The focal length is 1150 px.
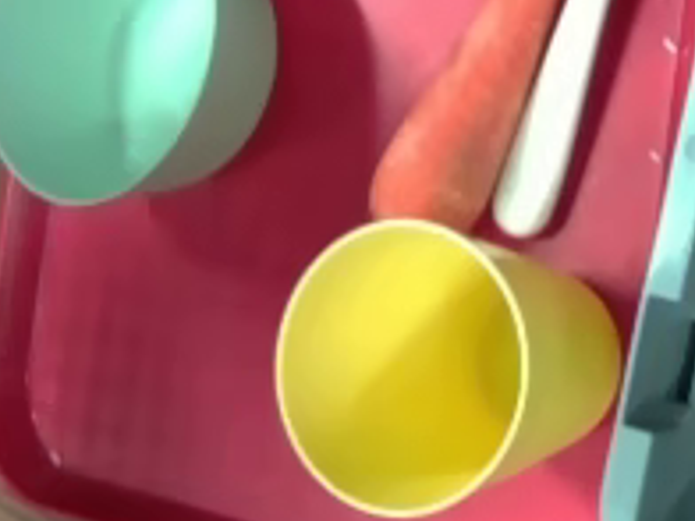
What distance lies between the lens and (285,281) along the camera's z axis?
43.4cm

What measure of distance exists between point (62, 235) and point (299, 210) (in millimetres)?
124

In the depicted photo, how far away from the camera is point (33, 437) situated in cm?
50.9

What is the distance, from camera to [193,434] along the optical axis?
17.97 inches

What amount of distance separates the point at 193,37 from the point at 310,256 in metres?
0.105

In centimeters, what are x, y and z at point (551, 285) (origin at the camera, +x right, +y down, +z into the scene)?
(5.8, 0.7, 32.6)

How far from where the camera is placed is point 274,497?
431 mm

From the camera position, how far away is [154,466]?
0.468 m

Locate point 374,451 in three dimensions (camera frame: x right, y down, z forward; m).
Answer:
(0.009, 0.052, 0.326)

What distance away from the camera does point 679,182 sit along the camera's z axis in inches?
9.50

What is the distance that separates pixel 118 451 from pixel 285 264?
0.352 ft

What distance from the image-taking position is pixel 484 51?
36.1 centimetres

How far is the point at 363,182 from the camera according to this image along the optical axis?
0.415m

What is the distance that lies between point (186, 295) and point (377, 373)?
142 mm

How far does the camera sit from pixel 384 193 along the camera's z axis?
14.73 inches

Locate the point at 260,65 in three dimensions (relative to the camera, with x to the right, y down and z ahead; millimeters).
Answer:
(-29, -70, 427)
